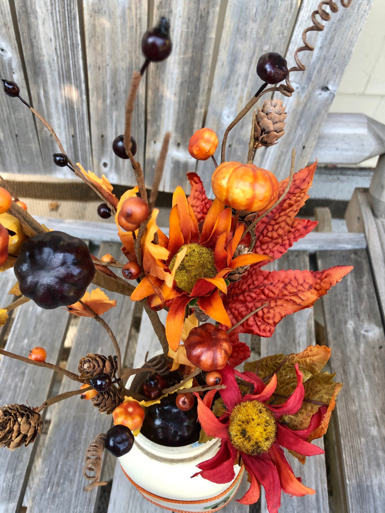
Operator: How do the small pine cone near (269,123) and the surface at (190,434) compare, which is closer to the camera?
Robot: the small pine cone near (269,123)
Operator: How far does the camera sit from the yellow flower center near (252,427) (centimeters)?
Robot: about 32 cm
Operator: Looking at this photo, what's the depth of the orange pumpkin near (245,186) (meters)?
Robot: about 0.26 m
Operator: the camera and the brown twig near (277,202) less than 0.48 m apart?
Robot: yes
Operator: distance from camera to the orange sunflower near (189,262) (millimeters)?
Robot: about 317 mm
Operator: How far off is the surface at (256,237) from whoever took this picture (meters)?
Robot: about 0.34 m
